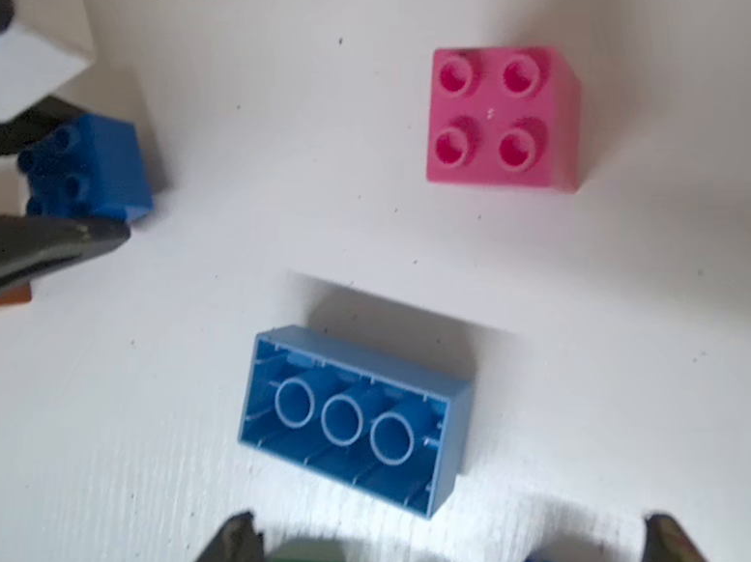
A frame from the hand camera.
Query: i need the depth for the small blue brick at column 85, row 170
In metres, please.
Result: The camera is 0.210m from the small blue brick at column 85, row 170.
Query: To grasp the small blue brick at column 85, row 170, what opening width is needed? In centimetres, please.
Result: Somewhere near 3.8cm.
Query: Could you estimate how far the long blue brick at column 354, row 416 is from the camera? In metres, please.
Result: 0.185m, roughly.
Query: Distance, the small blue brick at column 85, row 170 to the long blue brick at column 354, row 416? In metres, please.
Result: Estimated: 0.115m.
